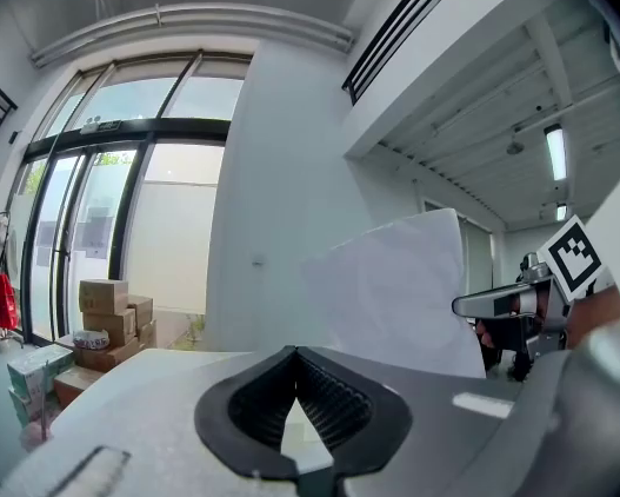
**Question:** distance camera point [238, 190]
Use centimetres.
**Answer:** 131.6 centimetres

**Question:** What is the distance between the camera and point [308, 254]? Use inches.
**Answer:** 57.1 inches

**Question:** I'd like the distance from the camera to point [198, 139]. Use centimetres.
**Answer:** 153.2 centimetres

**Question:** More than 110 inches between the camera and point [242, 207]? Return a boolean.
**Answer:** false

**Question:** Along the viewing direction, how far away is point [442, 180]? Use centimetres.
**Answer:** 233.8 centimetres

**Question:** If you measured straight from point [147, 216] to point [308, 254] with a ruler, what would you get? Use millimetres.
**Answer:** 1564 millimetres

